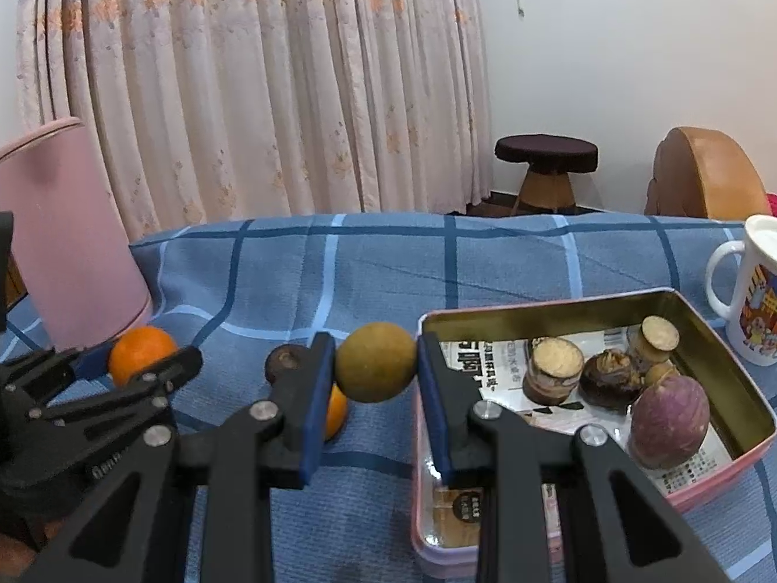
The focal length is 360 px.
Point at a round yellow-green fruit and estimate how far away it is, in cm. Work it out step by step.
Position in the image: (375, 363)
Endpoints: (375, 322), (375, 402)
Size in the image = 402 − 322 = 80 px
Actual size ≈ 2.6 cm
Distance = focal length × actual size / size in the image = 360 × 2.6 / 80 = 11.7 cm
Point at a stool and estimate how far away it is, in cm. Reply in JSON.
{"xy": [549, 155], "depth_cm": 168.8}
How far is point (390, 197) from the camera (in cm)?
174.2
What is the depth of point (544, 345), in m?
0.196
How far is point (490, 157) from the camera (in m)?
2.414
